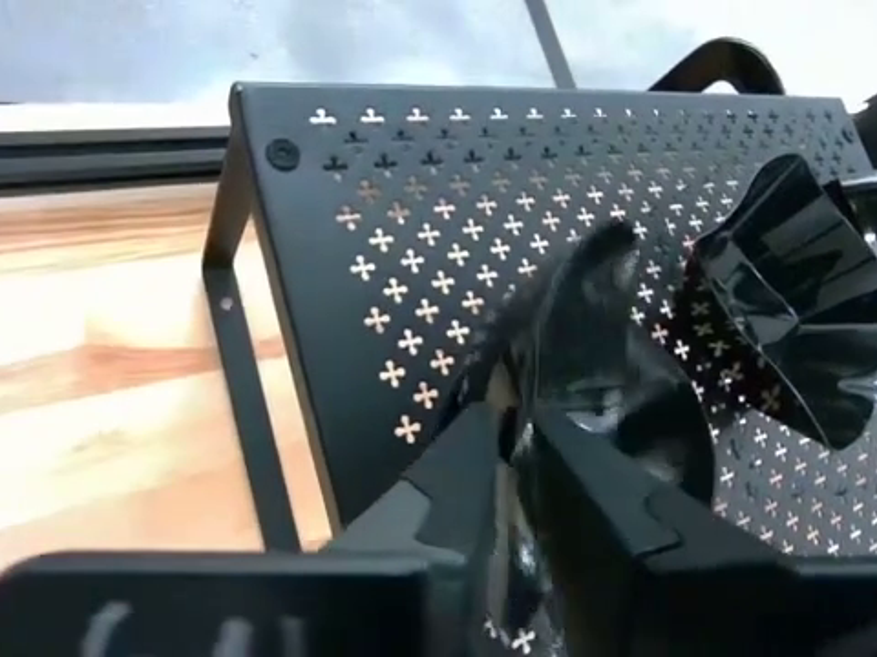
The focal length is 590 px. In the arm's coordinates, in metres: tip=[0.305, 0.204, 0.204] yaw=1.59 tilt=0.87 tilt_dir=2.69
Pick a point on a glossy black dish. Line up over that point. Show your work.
Glossy black dish: at (600, 365)
Where the gripper would land: (291, 523)
Gap right in the image ~ 0.043 m
Gap up in the image ~ 0.030 m
Image right, in the arm's axes = (cos(yaw), sin(yaw)) = (cos(1.59), sin(1.59)) = (-0.019, 1.000)
Image up, in the arm's axes = (-sin(yaw), cos(yaw)) = (-1.000, -0.019)
Move = gap right * image right + gap up * image up = 0.043 * (-0.019, 1.000) + 0.030 * (-1.000, -0.019) = (-0.031, 0.042) m
Goal = tip + move = (0.305, 0.204) + (-0.031, 0.042) = (0.274, 0.246) m
Distance to move = sqrt((-0.031)**2 + 0.042**2) = 0.052 m
Lined up already (within 0.02 m)? 0.052 >= 0.02, so no
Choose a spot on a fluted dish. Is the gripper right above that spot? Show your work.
Fluted dish: at (812, 312)
Where the gripper would land: (291, 523)
Gap right in the image ~ 0.159 m
Gap up in the image ~ 0.073 m
Image right, in the arm's axes = (cos(yaw), sin(yaw)) = (cos(1.59), sin(1.59)) = (-0.019, 1.000)
Image up, in the arm's axes = (-sin(yaw), cos(yaw)) = (-1.000, -0.019)
Move = gap right * image right + gap up * image up = 0.159 * (-0.019, 1.000) + 0.073 * (-1.000, -0.019) = (-0.076, 0.158) m
Goal = tip + move = (0.305, 0.204) + (-0.076, 0.158) = (0.229, 0.362) m
Distance to move = sqrt((-0.076)**2 + 0.158**2) = 0.175 m
Lined up (within 0.02 m)? 0.175 >= 0.02, so no
